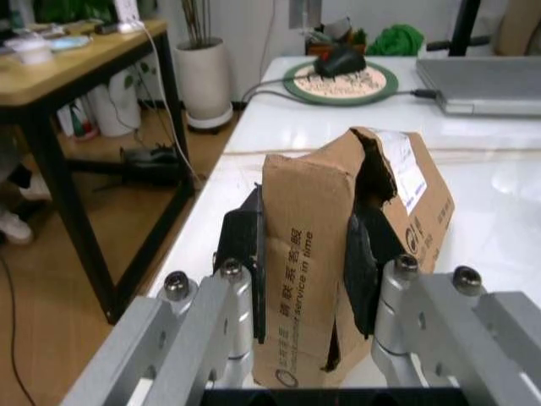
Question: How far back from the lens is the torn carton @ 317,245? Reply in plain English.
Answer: The camera is 11.9 cm from the torn carton @ 317,245.

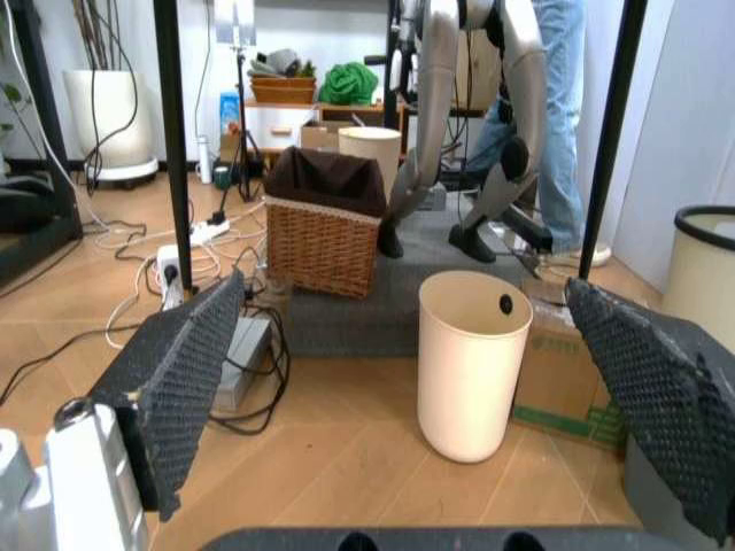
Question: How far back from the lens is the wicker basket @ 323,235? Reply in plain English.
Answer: The camera is 100.4 cm from the wicker basket @ 323,235.

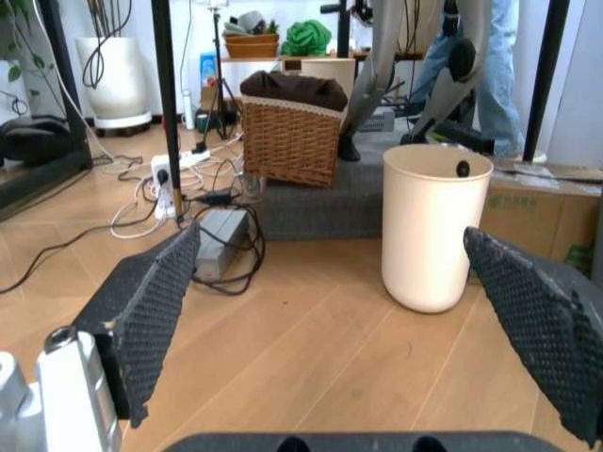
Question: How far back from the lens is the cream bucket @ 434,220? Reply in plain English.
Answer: The camera is 60.9 cm from the cream bucket @ 434,220.

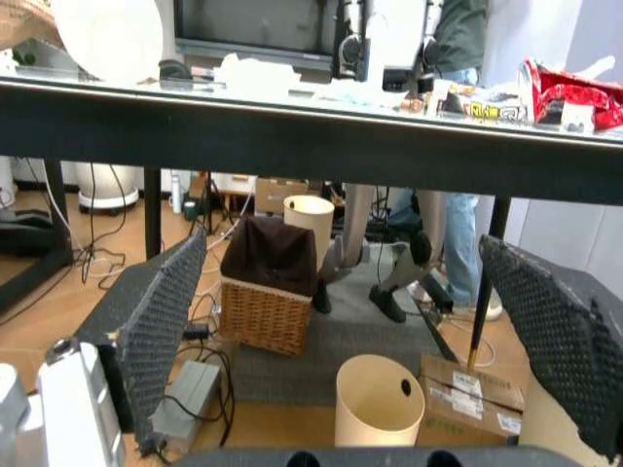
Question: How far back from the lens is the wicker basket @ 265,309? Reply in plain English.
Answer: The camera is 107.2 cm from the wicker basket @ 265,309.

